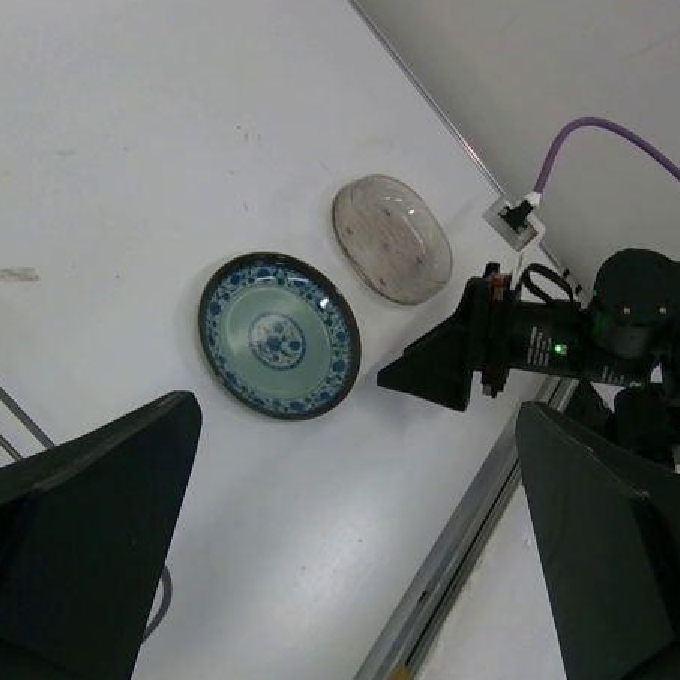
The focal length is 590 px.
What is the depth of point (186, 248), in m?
0.491
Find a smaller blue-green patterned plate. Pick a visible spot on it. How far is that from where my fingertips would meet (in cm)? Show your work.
Where the fingertips would meet: at (353, 409), depth ≈ 14.9 cm
Smaller blue-green patterned plate: at (276, 326), depth ≈ 51.2 cm
Ahead = object depth − fingertip depth = 51.2 − 14.9 = 36.3 cm
Right of the fingertips ≈ -8.2 cm
Down from the fingertips ≈ -3.1 cm
Total distance = √(ahead² + right² + down²) = √(36.3² + (-8.2)² + (-3.1)²) = 37.3 cm
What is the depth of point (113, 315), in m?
0.436
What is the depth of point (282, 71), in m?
0.631
